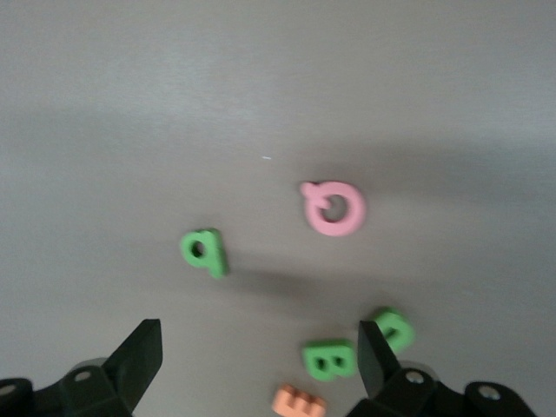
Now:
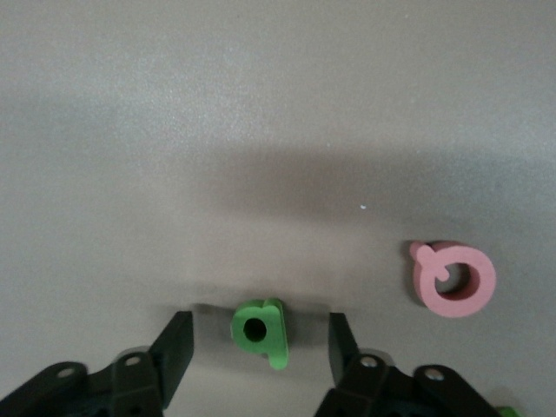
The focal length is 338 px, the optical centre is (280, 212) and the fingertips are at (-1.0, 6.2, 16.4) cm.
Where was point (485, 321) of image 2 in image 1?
[357, 237]
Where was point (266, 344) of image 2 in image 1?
[206, 259]
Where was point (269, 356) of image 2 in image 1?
[210, 268]
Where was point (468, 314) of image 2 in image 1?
[345, 232]
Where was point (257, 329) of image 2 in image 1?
[199, 248]
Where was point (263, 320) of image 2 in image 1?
[203, 242]
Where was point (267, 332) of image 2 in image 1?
[207, 251]
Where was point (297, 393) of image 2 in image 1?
[235, 297]
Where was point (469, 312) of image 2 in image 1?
[346, 231]
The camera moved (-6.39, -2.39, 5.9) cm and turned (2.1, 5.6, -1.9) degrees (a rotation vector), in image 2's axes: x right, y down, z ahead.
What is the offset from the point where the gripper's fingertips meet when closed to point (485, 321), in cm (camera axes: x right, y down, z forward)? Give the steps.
Same point in image 1: (357, 237)
Lens distortion: small
Without the rotation = (357, 237) rotated by (-2.1, -5.6, 1.9) degrees = (322, 251)
Parallax in x = 322 - 485 = -163 px
Pixels from centre = 322 - 280 = 42 px
Depth = (focal length · move right - pixels from centre · move ahead) / parallax = (338 · (-6.39) - 42 · 5.9) / (-163) = (-2159.82 - 247.8) / (-163) = -2407.62 / (-163) = 14.8 cm
Right of the camera = (x - centre x) · depth / focal length = (485 - 280) · 14.8 / 338 = 9.0 cm
Down from the camera = (y - centre y) · depth / focal length = (321 - 212) · 14.8 / 338 = 4.8 cm
From the fingertips = (right, down, depth) - fingertips = (9.0, 4.8, 14.8) - (-1.0, 6.2, 16.4) = (10.0, -1.4, -1.6) cm
Would closing now pinch that exact spot? no
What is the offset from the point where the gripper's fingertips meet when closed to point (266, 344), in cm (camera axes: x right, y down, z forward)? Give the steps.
Same point in image 1: (206, 259)
Lens distortion: small
Without the rotation = (206, 259) rotated by (-2.1, -5.6, 1.9) degrees = (168, 270)
Parallax in x = 168 - 266 = -98 px
Pixels from centre = 168 - 280 = -112 px
Depth = (focal length · move right - pixels from centre · move ahead) / parallax = (338 · (-6.39) - (-112) · 5.9) / (-98) = (-2159.82 - (-660.8)) / (-98) = -1499.02 / (-98) = 15.3 cm
Right of the camera = (x - centre x) · depth / focal length = (266 - 280) · 15.3 / 338 = -0.6 cm
Down from the camera = (y - centre y) · depth / focal length = (344 - 212) · 15.3 / 338 = 6.0 cm
From the fingertips = (right, down, depth) - fingertips = (-0.6, 6.0, 15.3) - (-1.0, 6.2, 16.4) = (0.4, -0.2, -1.1) cm
Would closing now pinch that exact spot? yes
